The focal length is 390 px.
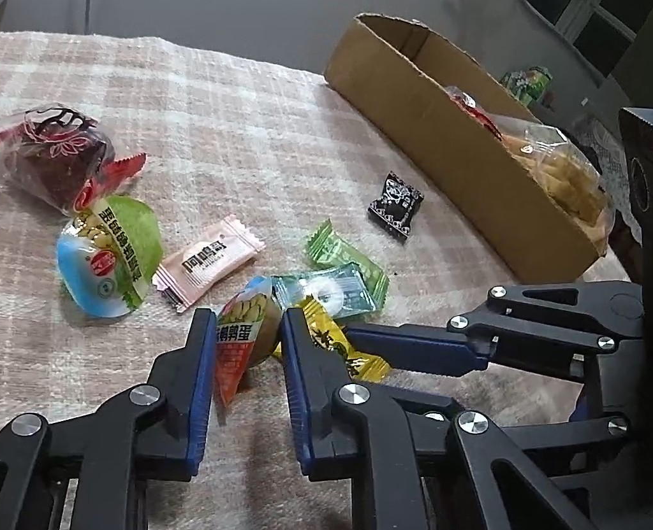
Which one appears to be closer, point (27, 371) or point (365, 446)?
point (365, 446)

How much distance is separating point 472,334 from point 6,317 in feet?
0.549

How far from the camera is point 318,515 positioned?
0.378ft

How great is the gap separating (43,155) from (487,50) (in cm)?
95.0

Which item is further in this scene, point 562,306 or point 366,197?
point 366,197

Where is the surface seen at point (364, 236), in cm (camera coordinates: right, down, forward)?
(2.0, -1.5, 20.7)

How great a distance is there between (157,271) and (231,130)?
0.331 feet

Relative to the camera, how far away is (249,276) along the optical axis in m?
0.158

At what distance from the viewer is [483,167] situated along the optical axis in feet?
0.788

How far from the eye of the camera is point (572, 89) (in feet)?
3.207

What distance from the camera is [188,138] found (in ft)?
0.599

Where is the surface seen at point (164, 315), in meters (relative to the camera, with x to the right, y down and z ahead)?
(-0.057, 0.019, 0.131)

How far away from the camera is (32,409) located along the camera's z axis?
3.45 inches

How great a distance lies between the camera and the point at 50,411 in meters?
0.091

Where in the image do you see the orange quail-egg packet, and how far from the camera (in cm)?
[241, 337], 11.1 cm

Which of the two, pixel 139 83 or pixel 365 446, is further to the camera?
pixel 139 83

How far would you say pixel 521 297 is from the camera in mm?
155

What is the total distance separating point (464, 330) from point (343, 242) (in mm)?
74
